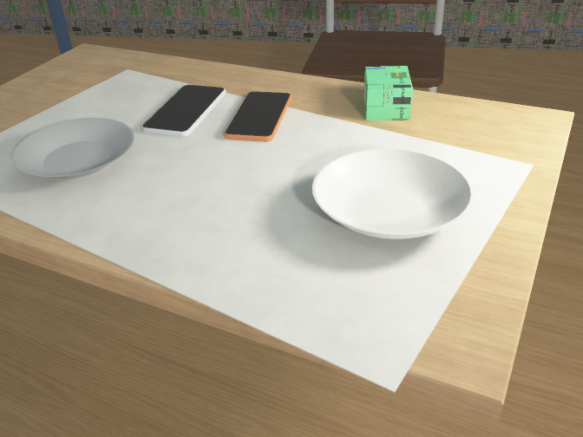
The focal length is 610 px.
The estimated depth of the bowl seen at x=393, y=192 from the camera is 70.4 cm.
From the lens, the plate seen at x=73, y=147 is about 82.0 cm away.
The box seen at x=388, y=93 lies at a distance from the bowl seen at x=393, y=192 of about 19.3 cm.
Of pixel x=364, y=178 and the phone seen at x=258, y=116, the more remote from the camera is the phone seen at x=258, y=116.
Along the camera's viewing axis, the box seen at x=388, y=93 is 83.5 cm out.
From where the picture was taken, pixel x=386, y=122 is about 85.5 cm away.
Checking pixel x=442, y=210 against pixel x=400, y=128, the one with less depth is pixel x=442, y=210.
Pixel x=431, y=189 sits 69.7 cm from the camera.
